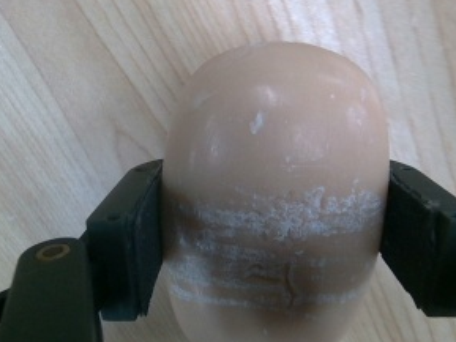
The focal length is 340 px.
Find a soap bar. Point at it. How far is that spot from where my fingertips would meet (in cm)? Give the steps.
Where the fingertips would meet: at (277, 193), depth: about 11.2 cm
Soap bar: at (275, 166), depth: about 6.8 cm
Ahead = object depth - fingertip depth = 6.8 - 11.2 = -4.4 cm
Right of the fingertips: about -0.4 cm
Down from the fingertips: about -0.8 cm
Straight-line distance = sqrt(ahead^2 + right^2 + down^2) = sqrt((-4.4)^2 + (-0.4)^2 + (-0.8)^2) = 4.5 cm
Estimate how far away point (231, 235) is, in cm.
7.3
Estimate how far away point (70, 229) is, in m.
0.112
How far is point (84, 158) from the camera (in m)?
0.105
